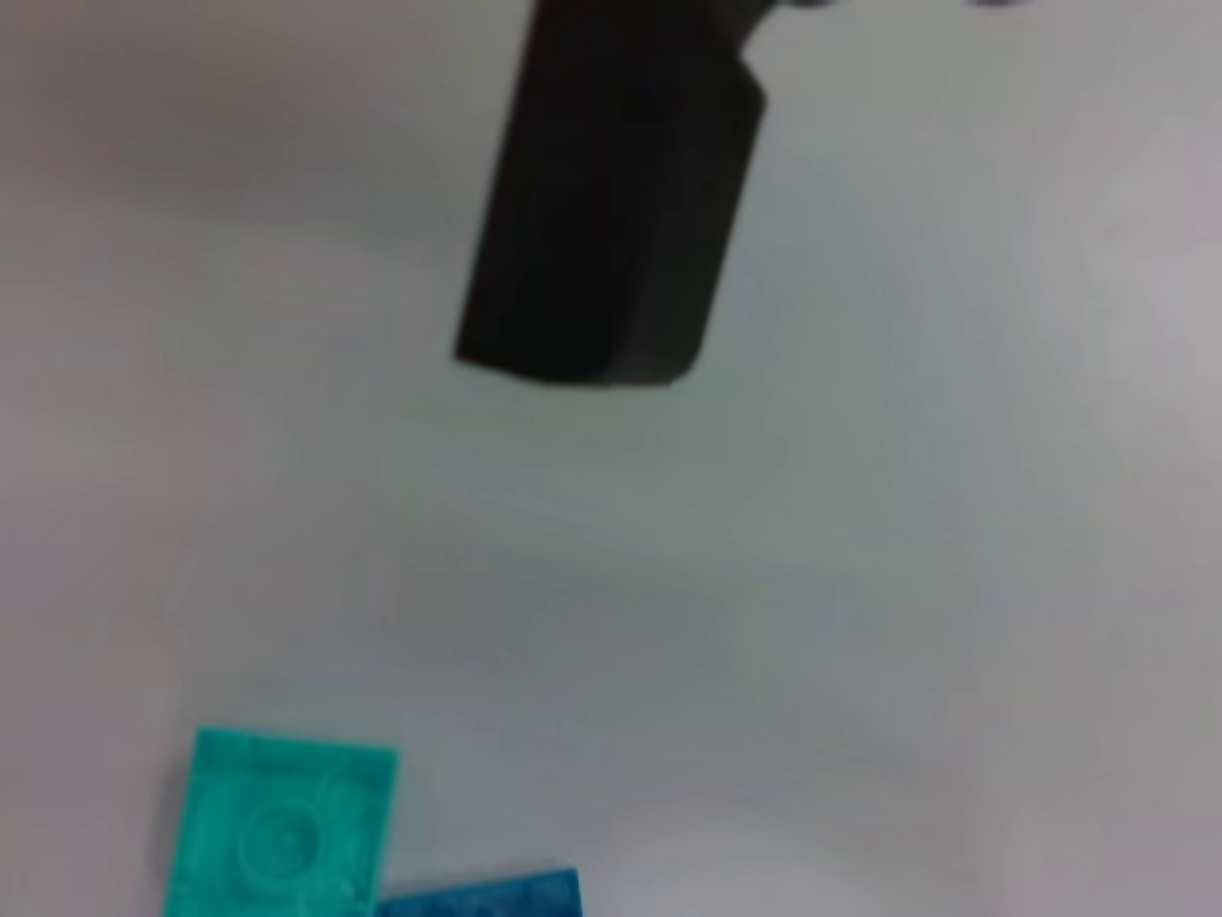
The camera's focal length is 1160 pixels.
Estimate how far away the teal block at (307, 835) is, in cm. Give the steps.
Actual size ≈ 3.2 cm
Endpoints: (179, 820), (384, 845)
Size in the image = √((384 − 179)² + (845 − 820)²) = 207 px
Depth = focal length × actual size / size in the image = 1160 × 3.2 / 207 = 17.9 cm
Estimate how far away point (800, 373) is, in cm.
21.9
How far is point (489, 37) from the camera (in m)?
0.232
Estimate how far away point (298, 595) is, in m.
0.201
